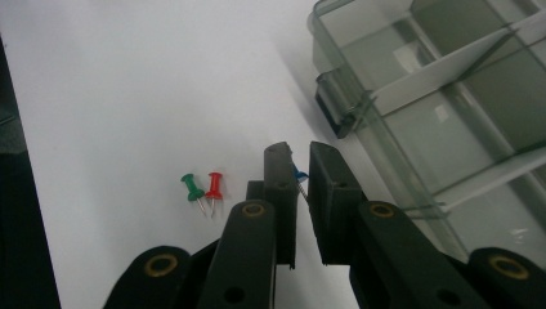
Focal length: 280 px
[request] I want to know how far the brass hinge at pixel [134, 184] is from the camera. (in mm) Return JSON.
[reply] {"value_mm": null}
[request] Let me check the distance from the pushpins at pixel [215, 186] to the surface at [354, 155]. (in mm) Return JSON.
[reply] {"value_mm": 73}
